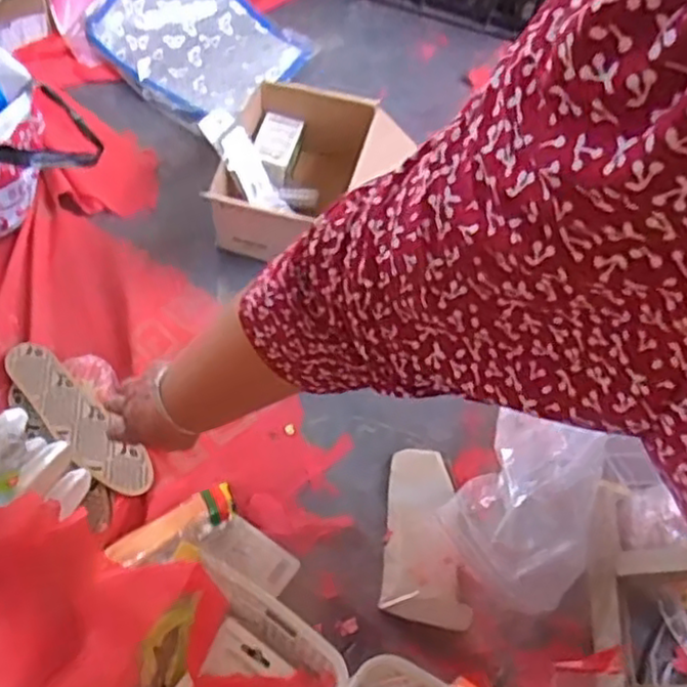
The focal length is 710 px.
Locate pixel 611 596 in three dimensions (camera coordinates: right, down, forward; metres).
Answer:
(0.250, 0.242, 0.693)

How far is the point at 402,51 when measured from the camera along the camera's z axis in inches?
44.13

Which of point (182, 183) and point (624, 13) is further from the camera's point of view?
point (182, 183)

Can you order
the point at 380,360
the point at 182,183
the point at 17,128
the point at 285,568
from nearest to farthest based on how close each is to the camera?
the point at 380,360 < the point at 285,568 < the point at 17,128 < the point at 182,183

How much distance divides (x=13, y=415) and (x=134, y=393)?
137 millimetres

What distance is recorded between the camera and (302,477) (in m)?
0.747

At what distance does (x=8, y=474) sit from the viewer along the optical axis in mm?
606

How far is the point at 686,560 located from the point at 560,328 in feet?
1.630

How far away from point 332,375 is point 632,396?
198 millimetres

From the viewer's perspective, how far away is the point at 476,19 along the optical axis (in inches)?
45.35

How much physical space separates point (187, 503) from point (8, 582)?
19.4 cm

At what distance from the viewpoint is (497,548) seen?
27.04 inches

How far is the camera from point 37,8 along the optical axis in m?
0.950

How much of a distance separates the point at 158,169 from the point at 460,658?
688 millimetres

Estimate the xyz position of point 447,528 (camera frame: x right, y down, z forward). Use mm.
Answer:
(98, 181, 694)

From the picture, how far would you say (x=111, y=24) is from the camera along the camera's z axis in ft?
3.392

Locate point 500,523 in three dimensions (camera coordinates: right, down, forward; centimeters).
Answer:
(14.6, 17.5, 69.4)

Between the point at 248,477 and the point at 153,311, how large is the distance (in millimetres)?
243

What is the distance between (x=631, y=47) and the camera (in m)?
0.211

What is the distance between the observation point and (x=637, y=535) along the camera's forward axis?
75.0 centimetres

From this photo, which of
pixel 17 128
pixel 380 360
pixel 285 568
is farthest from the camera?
pixel 17 128

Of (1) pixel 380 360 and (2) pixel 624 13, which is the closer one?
(2) pixel 624 13

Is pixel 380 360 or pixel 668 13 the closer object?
pixel 668 13
